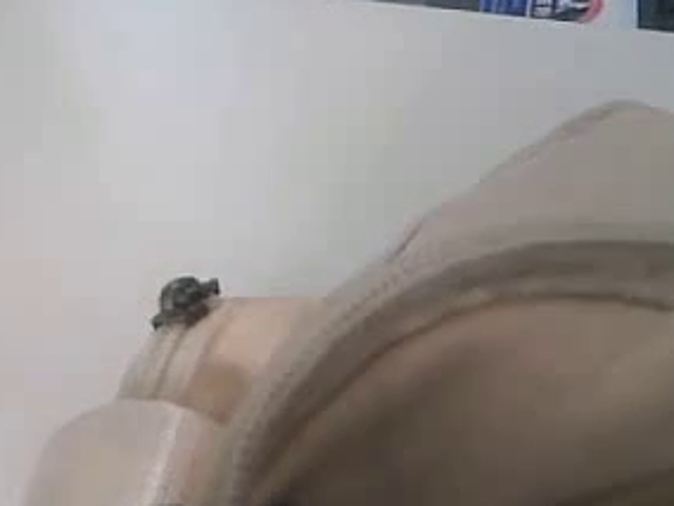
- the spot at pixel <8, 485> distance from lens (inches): 16.6
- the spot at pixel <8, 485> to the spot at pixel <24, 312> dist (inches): 3.8
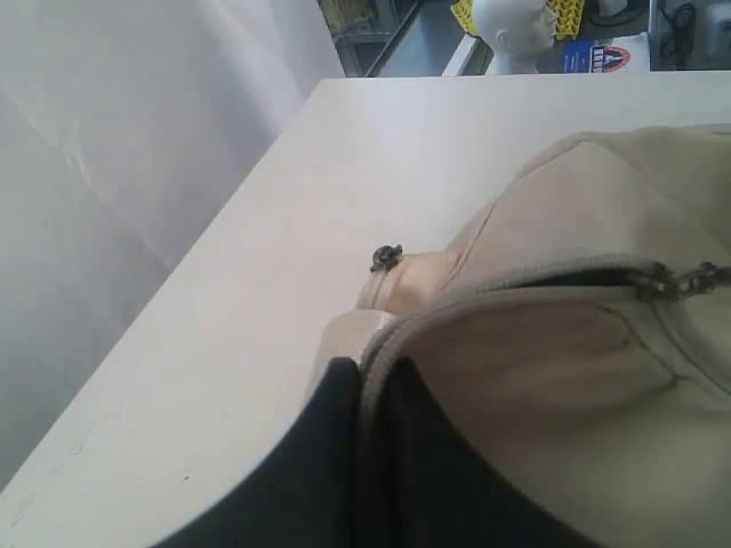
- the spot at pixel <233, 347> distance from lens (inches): 18.3
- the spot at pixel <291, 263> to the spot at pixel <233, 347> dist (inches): 3.7
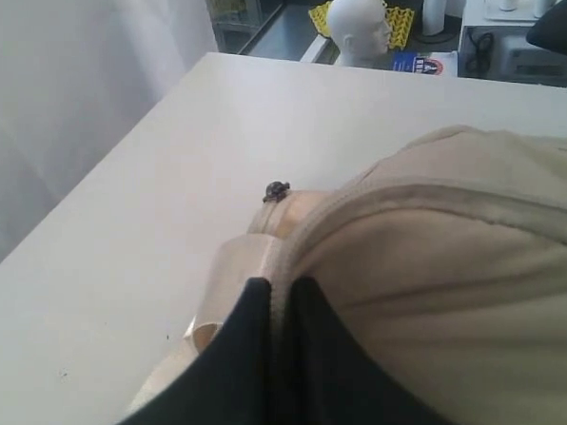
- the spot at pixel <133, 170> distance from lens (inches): 22.0
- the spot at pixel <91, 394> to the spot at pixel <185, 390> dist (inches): 13.3
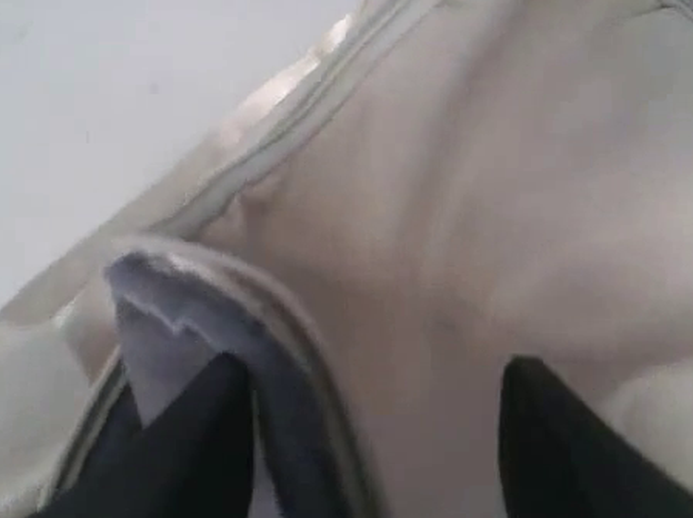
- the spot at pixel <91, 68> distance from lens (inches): 19.6
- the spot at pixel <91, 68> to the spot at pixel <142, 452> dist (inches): 18.1
